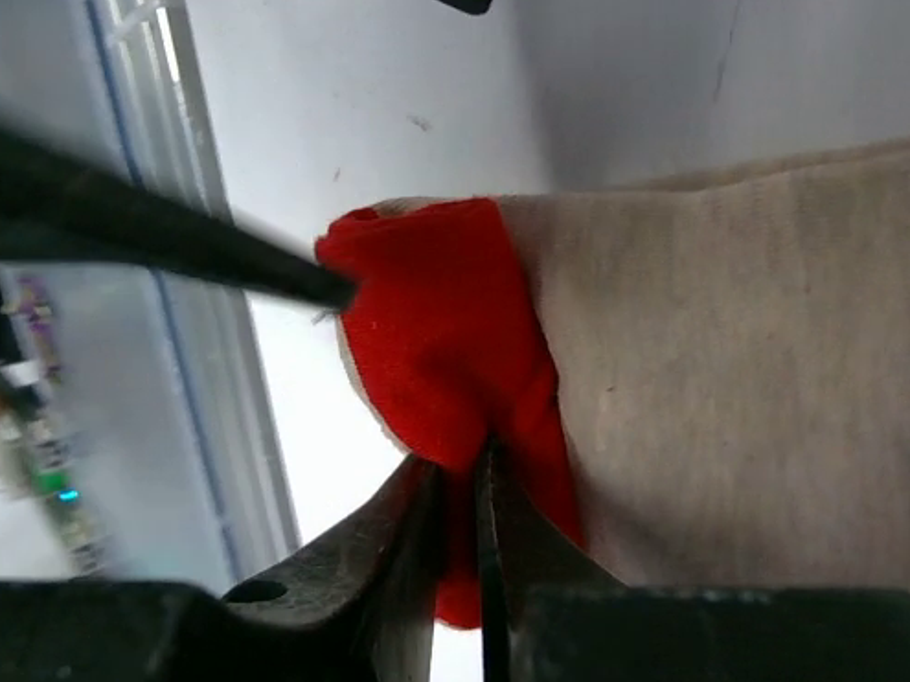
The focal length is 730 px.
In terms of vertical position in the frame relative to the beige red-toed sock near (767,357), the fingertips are further down.
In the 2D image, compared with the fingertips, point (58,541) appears lower.
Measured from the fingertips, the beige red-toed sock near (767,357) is 66 mm away.
